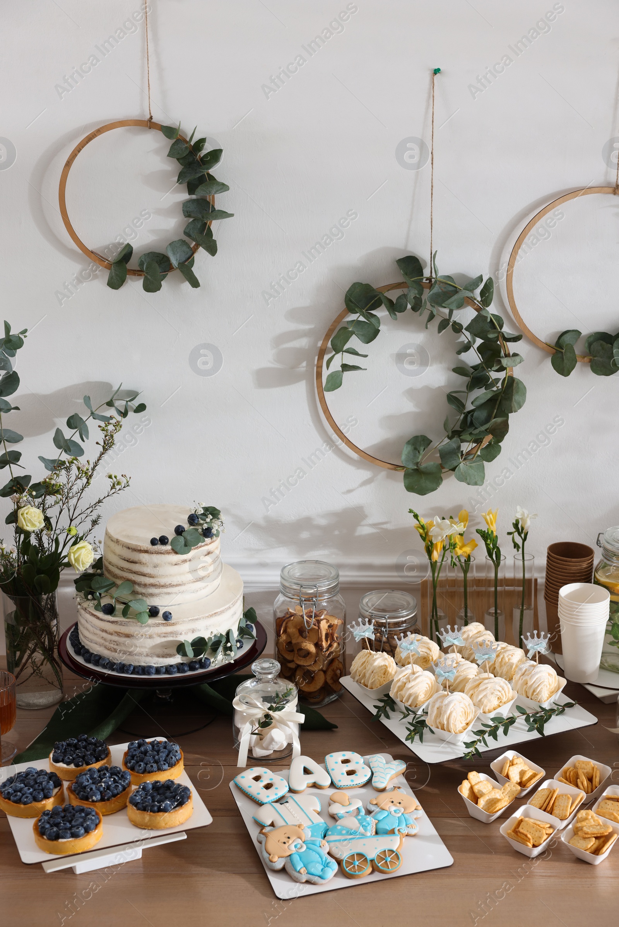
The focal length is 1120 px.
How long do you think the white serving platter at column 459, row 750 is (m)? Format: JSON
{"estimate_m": 0.33}
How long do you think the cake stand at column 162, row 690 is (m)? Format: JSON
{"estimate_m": 0.26}
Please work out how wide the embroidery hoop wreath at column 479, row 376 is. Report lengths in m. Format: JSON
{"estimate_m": 0.32}
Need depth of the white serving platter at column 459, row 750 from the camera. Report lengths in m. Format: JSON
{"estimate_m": 1.45}
